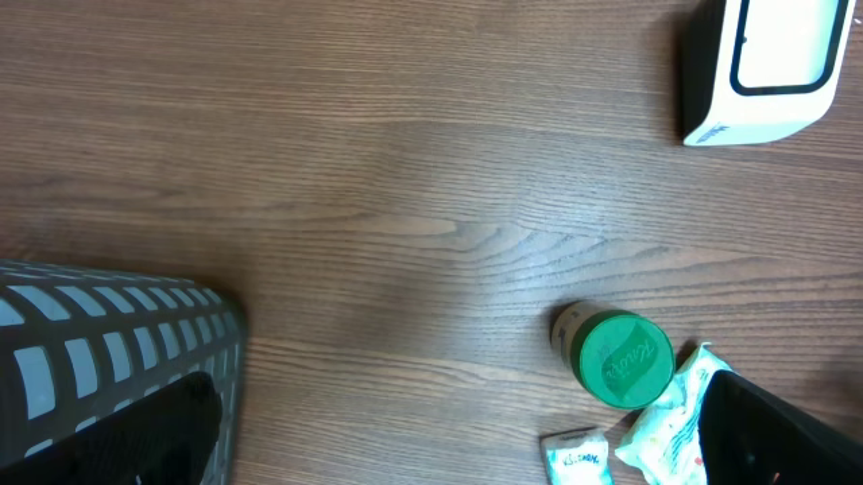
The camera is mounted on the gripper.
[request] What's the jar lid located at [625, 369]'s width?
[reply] 6.4 cm.
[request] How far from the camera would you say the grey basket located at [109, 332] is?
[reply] 20.1 cm.
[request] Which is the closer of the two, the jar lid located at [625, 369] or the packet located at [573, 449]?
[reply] The jar lid.
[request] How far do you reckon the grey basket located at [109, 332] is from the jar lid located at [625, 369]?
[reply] 29.9 cm.
